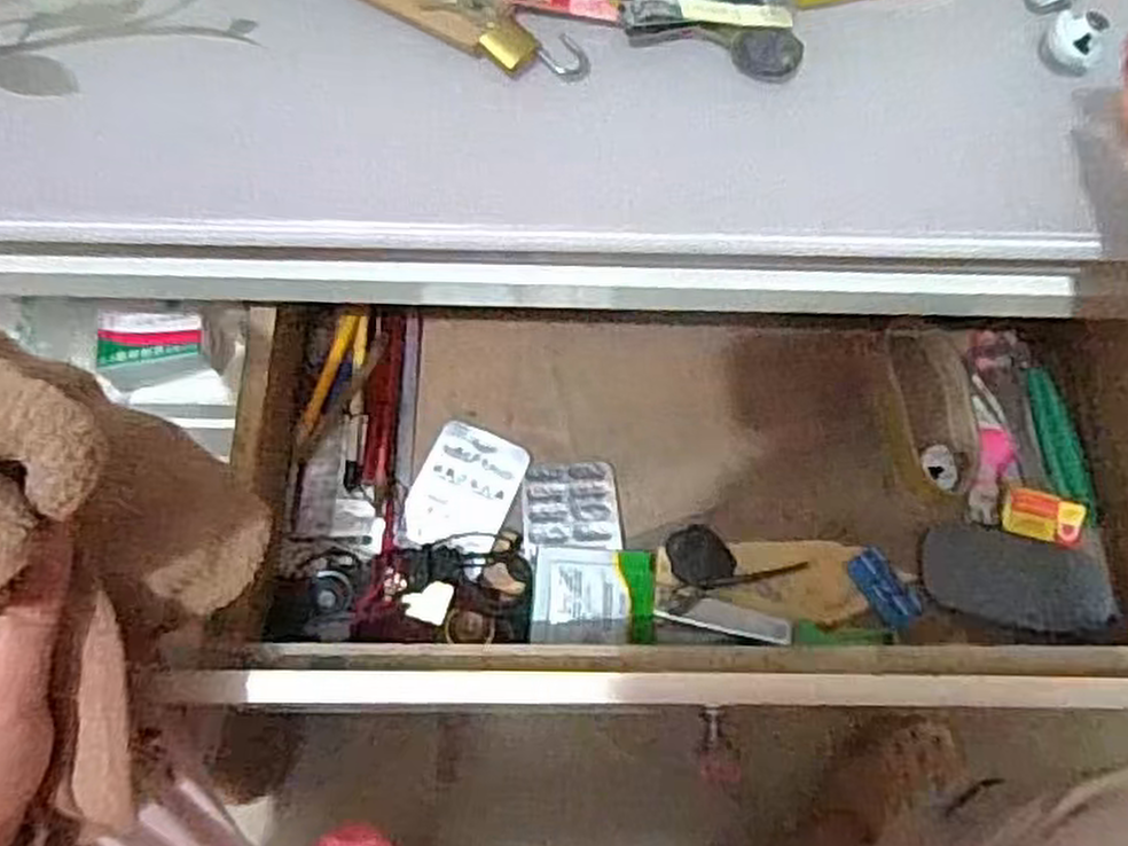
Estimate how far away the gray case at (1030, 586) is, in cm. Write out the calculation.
Edges: (920, 567), (1114, 593)
True span ≈ 10.7 cm
Span in pixels = √((1114 - 920)² + (593 - 567)²) = 196 px
Focal length ≈ 920 px
Depth = focal length × true span / span in pixels = 920 × 10.7 / 196 = 50.2 cm
